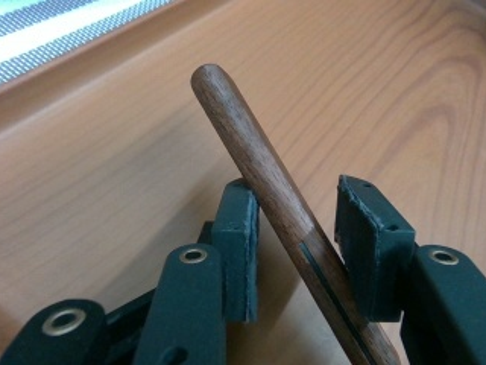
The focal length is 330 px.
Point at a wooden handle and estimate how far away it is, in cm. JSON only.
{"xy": [266, 189], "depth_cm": 8.4}
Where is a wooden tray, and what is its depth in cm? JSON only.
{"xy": [439, 99], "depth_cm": 20.0}
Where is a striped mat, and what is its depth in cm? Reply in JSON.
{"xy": [14, 52], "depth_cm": 13.3}
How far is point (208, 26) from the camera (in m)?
0.170
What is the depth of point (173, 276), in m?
0.063
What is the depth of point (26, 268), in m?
0.095
